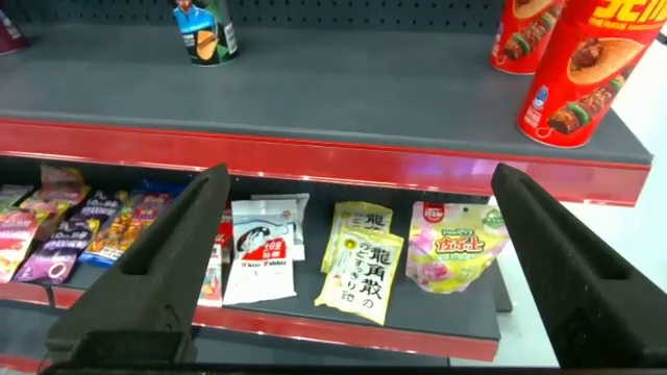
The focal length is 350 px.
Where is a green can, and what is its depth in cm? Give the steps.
Position in the image: (202, 17)
Edge pixels: (183, 36), (231, 23)
Size in the image = √((231 − 183)² + (36 − 23)²) = 50 px
Actual size ≈ 6.2 cm
Distance = focal length × actual size / size in the image = 350 × 6.2 / 50 = 43.4 cm
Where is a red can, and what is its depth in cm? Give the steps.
Position in the image: (608, 29)
Edge pixels: (552, 38), (623, 85)
Size in the image = √((623 − 552)² + (85 − 38)²) = 85 px
Actual size ≈ 6.6 cm
Distance = focal length × actual size / size in the image = 350 × 6.6 / 85 = 27.2 cm
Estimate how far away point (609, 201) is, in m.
0.32
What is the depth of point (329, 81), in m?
0.42
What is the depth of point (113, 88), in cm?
42.5
